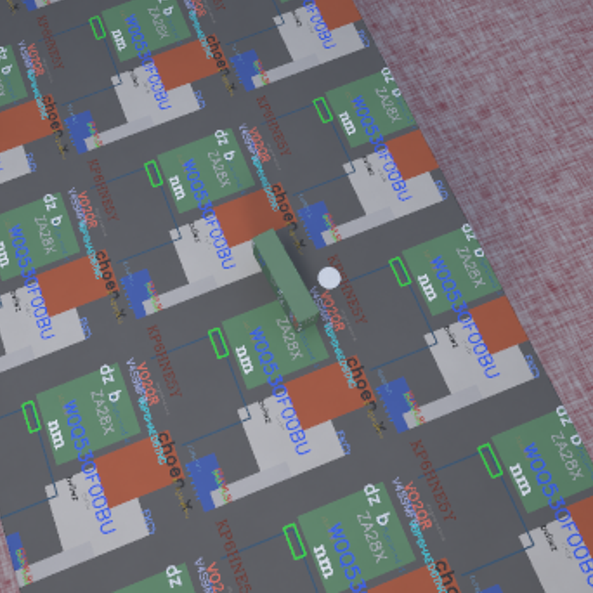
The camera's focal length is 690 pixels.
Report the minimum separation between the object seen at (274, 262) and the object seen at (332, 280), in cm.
2.4
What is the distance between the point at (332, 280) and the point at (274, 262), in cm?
8.6
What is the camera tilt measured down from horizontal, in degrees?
77
